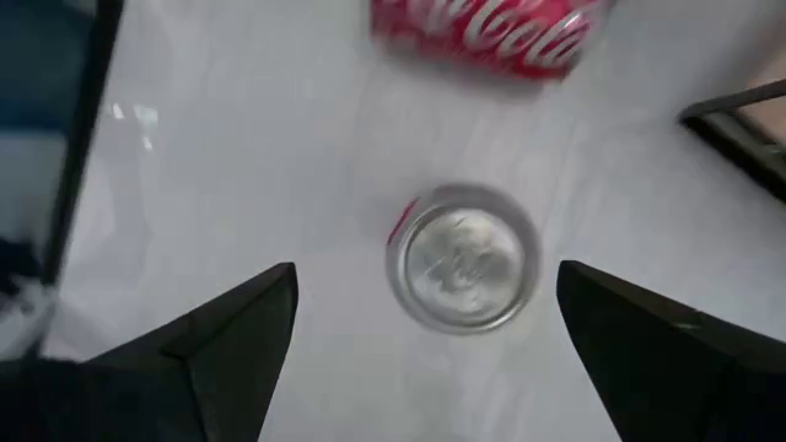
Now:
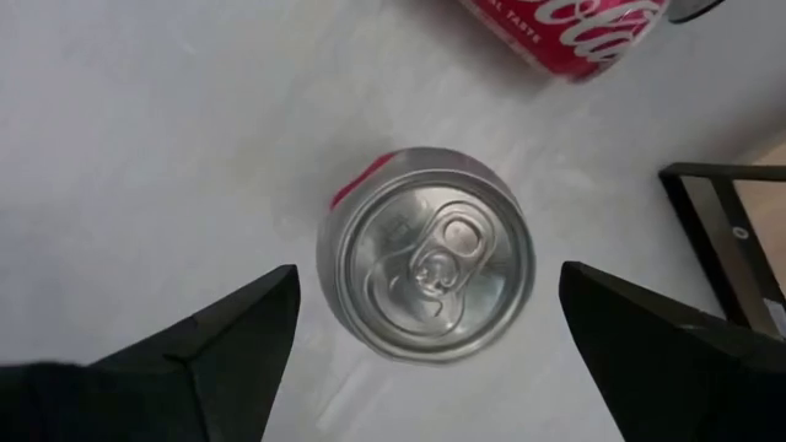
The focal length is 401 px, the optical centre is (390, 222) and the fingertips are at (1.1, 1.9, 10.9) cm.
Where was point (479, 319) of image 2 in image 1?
[508, 294]
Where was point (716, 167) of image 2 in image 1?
[730, 98]
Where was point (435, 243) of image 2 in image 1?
[457, 251]
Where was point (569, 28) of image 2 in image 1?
[530, 50]
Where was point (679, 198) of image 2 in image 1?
[710, 134]
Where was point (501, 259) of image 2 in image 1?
[508, 248]
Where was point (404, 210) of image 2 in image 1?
[430, 236]
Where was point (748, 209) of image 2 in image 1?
[770, 127]
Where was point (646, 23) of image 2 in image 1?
[589, 23]
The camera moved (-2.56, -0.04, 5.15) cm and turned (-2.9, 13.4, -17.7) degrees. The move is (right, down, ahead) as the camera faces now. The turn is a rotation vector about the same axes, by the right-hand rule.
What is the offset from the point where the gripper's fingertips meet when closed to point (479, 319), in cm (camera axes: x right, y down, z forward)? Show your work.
Match in image 1: (508, 294)
Lens distortion: small
With the camera's turn undone = (508, 294) rotated by (2.9, -13.4, 17.7) degrees = (389, 288)
Disparity in x = 389 - 479 = -90 px
Pixels from centre = 389 - 390 = -1 px
Depth = (focal length · move right - pixels from centre · move ahead) / disparity = (401 · (-2.56) - (-1) · 5.15) / (-90) = (-1026.56 - (-5.15)) / (-90) = -1021.41 / (-90) = 11.3 cm
Right of the camera = (x - centre x) · depth / focal length = (479 - 390) · 11.3 / 401 = 2.5 cm
Down from the camera = (y - centre y) · depth / focal length = (319 - 222) · 11.3 / 401 = 2.7 cm
From the fingertips = (right, down, depth) - fingertips = (2.5, 2.7, 11.3) - (1.1, 1.9, 10.9) = (1.4, 0.8, 0.4) cm
Is that point where the fingertips would close? yes
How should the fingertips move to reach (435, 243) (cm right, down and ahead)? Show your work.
Match in image 1: (457, 251)
Lens distortion: small
With the camera's turn undone = (457, 251) rotated by (2.9, -13.4, 17.7) degrees = (355, 235)
Disparity in x = 355 - 435 = -80 px
Pixels from centre = 355 - 390 = -35 px
Depth = (focal length · move right - pixels from centre · move ahead) / disparity = (401 · (-2.56) - (-35) · 5.15) / (-80) = (-1026.56 - (-180.25)) / (-80) = -846.31 / (-80) = 10.6 cm
Right of the camera = (x - centre x) · depth / focal length = (435 - 390) · 10.6 / 401 = 1.2 cm
Down from the camera = (y - centre y) · depth / focal length = (243 - 222) · 10.6 / 401 = 0.6 cm
From the fingertips = (right, down, depth) - fingertips = (1.2, 0.6, 10.6) - (1.1, 1.9, 10.9) = (0.1, -1.3, -0.3) cm
Is that point where the fingertips would close? maybe
